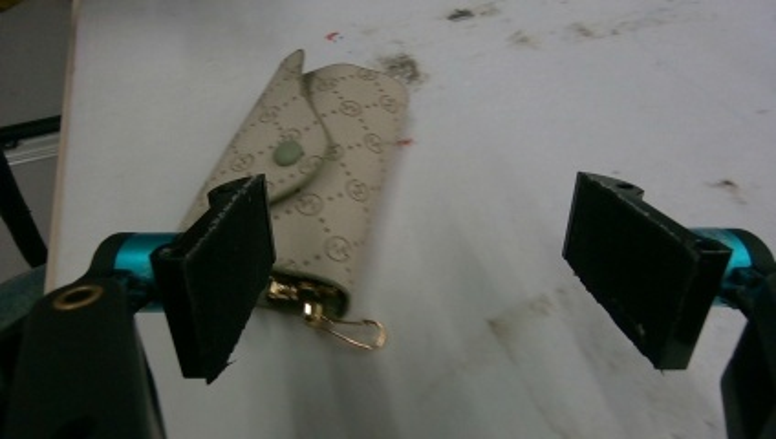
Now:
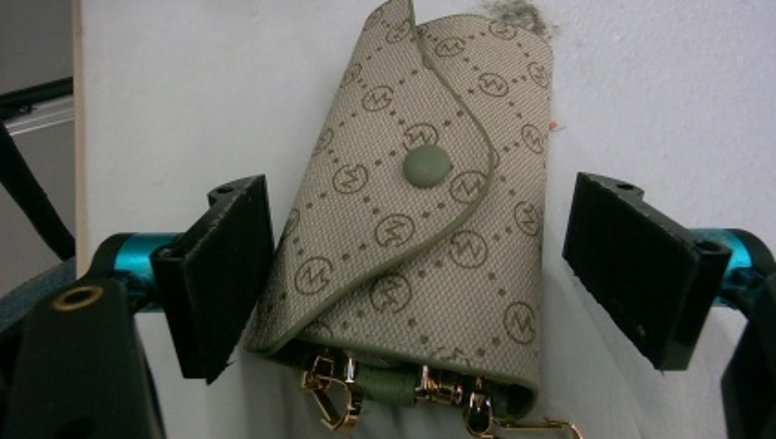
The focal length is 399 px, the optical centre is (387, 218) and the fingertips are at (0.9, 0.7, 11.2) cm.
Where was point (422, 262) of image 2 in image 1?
[277, 210]
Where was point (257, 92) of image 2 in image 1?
[202, 115]
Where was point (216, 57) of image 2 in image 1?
[176, 90]
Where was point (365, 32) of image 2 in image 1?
[275, 74]
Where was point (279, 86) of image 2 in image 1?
[219, 112]
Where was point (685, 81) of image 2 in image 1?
[509, 113]
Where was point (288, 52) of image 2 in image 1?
[230, 88]
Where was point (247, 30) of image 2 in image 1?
[202, 71]
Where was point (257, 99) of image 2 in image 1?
[201, 121]
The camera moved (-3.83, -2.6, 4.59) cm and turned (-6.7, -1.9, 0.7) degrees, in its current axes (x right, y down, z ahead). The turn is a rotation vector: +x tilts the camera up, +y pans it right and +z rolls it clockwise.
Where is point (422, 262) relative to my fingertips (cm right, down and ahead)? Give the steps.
Match in image 1: (277, 210)
Lens distortion: small
Corrected for the turn = (277, 210) rotated by (6.7, 1.9, -0.7) degrees = (290, 165)
Disparity in x = 290 - 422 = -132 px
Pixels from centre = 290 - 387 = -97 px
Depth = (focal length * move right - pixels from centre * move ahead) / disparity = (399 * (-3.83) - (-97) * 4.59) / (-132) = (-1528.17 - (-445.23)) / (-132) = -1082.94 / (-132) = 8.2 cm
Right of the camera = (x - centre x) * depth / focal length = (422 - 387) * 8.2 / 399 = 0.7 cm
Down from the camera = (y - centre y) * depth / focal length = (262 - 218) * 8.2 / 399 = 0.9 cm
Offset = (right, down, depth) - fingertips = (0.7, 0.9, 8.2) - (0.9, 0.7, 11.2) = (-0.2, 0.2, -3.0) cm
Between the fingers? maybe
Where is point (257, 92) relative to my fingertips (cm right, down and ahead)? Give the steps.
Match in image 1: (202, 115)
Lens distortion: small
Corrected for the turn = (202, 115) rotated by (6.7, 1.9, -0.7) degrees = (210, 68)
Disparity in x = 210 - 257 = -47 px
Pixels from centre = 210 - 387 = -177 px
Depth = (focal length * move right - pixels from centre * move ahead) / disparity = (399 * (-3.83) - (-177) * 4.59) / (-47) = (-1528.17 - (-812.43)) / (-47) = -715.74 / (-47) = 15.2 cm
Right of the camera = (x - centre x) * depth / focal length = (257 - 387) * 15.2 / 399 = -5.0 cm
Down from the camera = (y - centre y) * depth / focal length = (92 - 218) * 15.2 / 399 = -4.8 cm
Offset = (right, down, depth) - fingertips = (-5.0, -4.8, 15.2) - (0.9, 0.7, 11.2) = (-5.9, -5.5, 4.0) cm
Between the fingers? no
